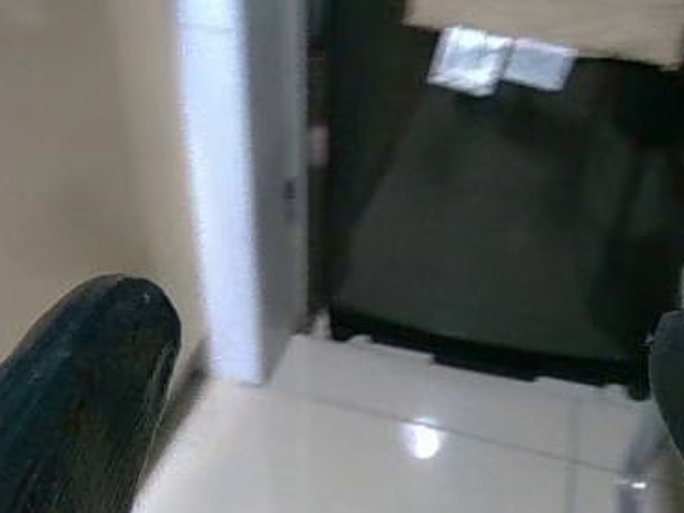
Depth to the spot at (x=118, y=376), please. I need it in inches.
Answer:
3.2 in
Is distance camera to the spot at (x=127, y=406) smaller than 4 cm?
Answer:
No
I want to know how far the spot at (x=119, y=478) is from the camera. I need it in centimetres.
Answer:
8.2 cm
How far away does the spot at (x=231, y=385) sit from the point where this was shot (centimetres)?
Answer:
112.2 cm
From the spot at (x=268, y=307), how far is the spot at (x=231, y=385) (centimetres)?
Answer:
14.5 cm
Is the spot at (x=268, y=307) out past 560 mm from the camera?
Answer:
Yes
